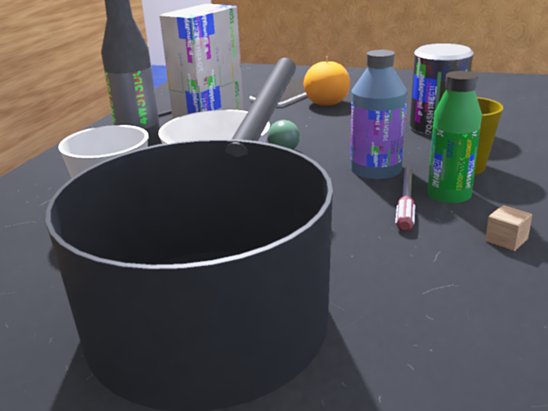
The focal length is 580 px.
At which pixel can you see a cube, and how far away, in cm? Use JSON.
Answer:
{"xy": [508, 227], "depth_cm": 52.8}

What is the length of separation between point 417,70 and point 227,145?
1.244 feet

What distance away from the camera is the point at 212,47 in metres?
0.814

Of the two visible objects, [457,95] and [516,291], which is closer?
[516,291]

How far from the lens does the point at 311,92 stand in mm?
904

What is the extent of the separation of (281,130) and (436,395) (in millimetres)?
427

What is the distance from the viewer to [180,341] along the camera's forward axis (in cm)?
35.0

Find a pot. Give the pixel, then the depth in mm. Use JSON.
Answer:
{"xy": [203, 307], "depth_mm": 339}

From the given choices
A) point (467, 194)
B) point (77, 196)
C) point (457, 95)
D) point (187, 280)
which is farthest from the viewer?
point (467, 194)

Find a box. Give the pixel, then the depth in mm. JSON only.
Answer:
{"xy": [202, 59], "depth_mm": 804}

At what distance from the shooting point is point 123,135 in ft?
2.102

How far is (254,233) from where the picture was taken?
529 mm

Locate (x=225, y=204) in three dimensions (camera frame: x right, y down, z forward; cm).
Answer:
(-4.4, -0.1, 52.3)

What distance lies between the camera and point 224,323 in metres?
0.348

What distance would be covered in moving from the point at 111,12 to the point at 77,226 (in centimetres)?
36.0

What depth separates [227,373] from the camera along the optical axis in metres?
0.367

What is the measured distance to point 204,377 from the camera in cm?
36.5

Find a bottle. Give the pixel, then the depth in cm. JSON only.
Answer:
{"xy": [455, 139], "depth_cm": 59.0}

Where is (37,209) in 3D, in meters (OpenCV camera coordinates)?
(-0.269, 0.004, 0.650)

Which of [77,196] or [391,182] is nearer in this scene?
[77,196]

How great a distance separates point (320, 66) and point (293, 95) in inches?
3.23
